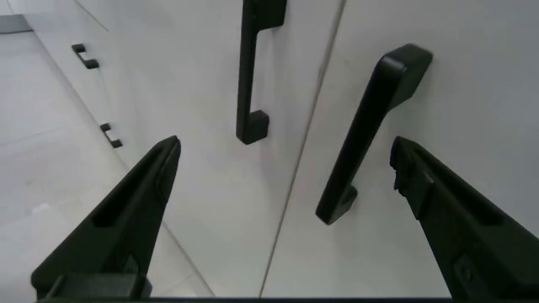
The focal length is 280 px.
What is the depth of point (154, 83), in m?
0.349
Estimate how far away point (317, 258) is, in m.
0.206
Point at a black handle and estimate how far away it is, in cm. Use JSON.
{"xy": [401, 67], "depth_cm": 8.6}
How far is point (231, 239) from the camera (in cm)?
35.0
